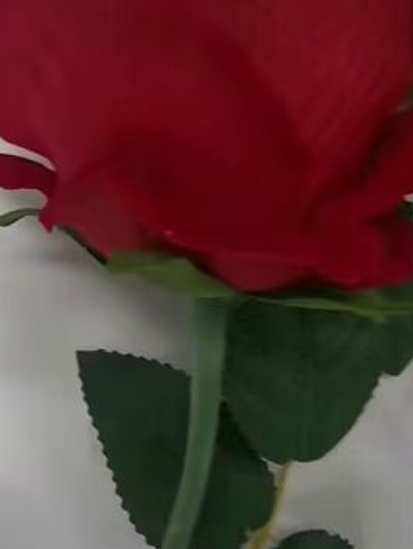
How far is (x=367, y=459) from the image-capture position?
165mm

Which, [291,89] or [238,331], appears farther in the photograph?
[238,331]

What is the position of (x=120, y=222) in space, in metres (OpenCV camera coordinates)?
(-0.012, -0.007, 0.085)

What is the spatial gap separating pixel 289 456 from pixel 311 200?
0.265ft

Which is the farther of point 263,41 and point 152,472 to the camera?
point 152,472

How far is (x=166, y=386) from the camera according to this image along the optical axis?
0.486 feet

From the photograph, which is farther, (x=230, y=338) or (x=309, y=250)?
(x=230, y=338)

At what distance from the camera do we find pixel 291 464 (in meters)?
0.161

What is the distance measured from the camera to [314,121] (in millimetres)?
79

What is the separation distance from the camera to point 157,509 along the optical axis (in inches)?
5.56

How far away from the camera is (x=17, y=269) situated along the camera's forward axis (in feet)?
0.467

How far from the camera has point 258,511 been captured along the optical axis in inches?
5.94

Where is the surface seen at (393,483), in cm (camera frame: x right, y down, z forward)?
(4.7, 5.3, 16.7)

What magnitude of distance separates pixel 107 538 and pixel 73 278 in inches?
2.55

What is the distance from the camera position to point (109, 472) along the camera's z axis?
0.153 metres

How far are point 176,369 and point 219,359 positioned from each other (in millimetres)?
32

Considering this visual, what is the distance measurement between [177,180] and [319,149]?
0.020 metres

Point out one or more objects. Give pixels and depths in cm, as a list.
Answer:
- thin green stem (196, 430): 12.1 cm
